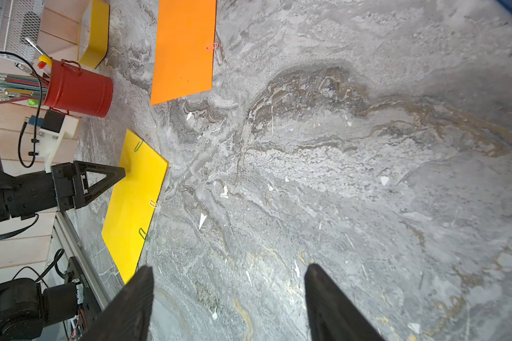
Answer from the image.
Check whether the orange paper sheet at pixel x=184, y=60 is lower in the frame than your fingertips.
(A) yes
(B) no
B
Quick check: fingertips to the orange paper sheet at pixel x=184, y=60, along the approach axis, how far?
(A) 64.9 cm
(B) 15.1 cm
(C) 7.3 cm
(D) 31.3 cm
D
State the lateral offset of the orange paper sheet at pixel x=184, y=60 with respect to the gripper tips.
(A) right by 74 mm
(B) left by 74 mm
B
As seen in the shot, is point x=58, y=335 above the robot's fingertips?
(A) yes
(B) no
B
